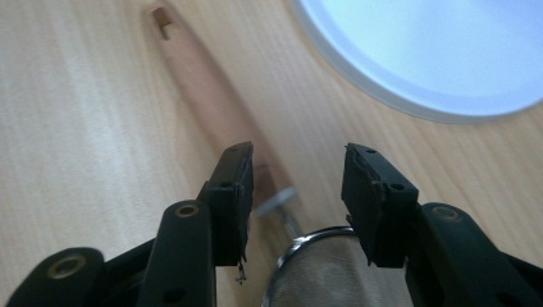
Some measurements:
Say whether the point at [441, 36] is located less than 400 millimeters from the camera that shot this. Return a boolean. True
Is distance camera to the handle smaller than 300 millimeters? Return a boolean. True
